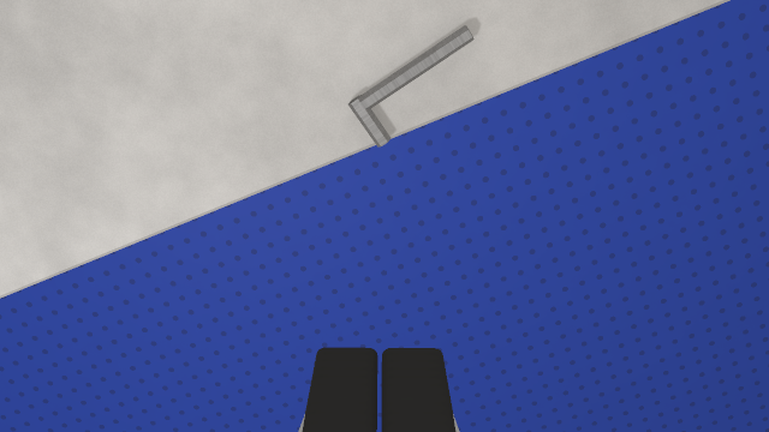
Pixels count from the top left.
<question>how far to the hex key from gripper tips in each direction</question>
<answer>0.011 m right, 0.031 m up and 0.220 m forward.</answer>
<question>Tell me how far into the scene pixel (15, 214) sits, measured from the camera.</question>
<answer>0.350 m.</answer>
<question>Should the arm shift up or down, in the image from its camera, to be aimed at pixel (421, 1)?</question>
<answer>Up.</answer>
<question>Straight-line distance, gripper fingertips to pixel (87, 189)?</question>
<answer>0.281 m.</answer>
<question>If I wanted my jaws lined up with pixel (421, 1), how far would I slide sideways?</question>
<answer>0.020 m right.</answer>
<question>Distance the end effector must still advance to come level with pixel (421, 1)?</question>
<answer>0.225 m.</answer>
